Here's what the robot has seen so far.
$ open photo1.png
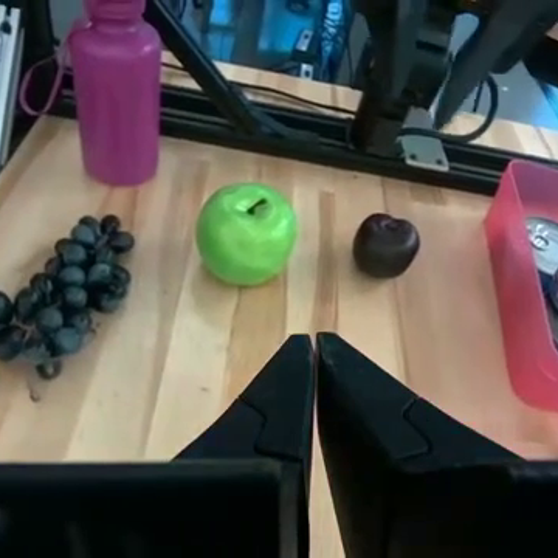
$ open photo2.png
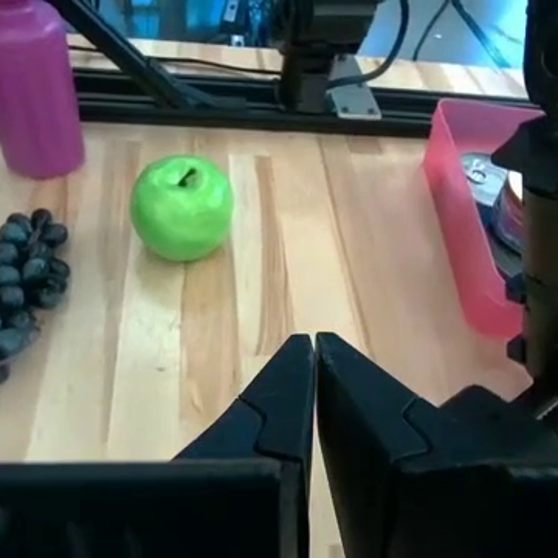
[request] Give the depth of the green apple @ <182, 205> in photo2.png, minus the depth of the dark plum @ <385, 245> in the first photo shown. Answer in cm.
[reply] -5.9 cm.
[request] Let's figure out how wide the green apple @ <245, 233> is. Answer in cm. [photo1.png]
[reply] 7.8 cm.
